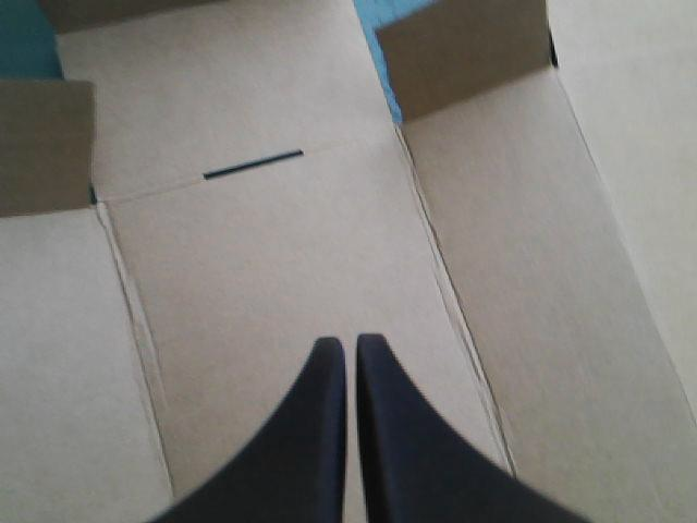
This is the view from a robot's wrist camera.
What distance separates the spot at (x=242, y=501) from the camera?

It's about 6.2 cm away.

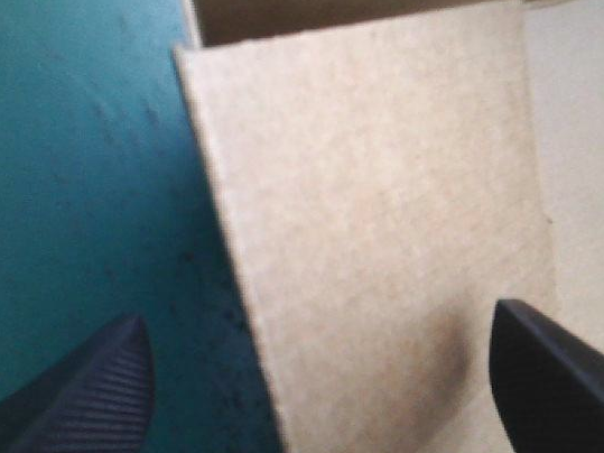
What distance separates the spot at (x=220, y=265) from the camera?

It's about 20.0 cm away.

